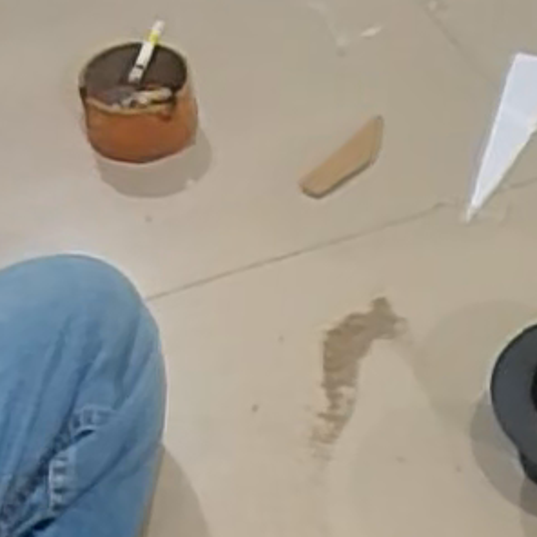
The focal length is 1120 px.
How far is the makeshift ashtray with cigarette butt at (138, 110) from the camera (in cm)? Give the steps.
Opposite edges: (134, 41), (134, 164)
Real size ≈ 9.1 cm
Apparent size = 164 - 41 = 123 px
Depth = focal length × real size / apparent size = 1120 × 9.1 / 123 = 82.9 cm
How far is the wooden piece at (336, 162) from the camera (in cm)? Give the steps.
Opposite edges: (301, 192), (383, 120)
Real size ≈ 7.8 cm
Apparent size = √((383 - 301)² + (192 - 120)²) = 109 px
Depth = focal length × real size / apparent size = 1120 × 7.8 / 109 = 80.1 cm
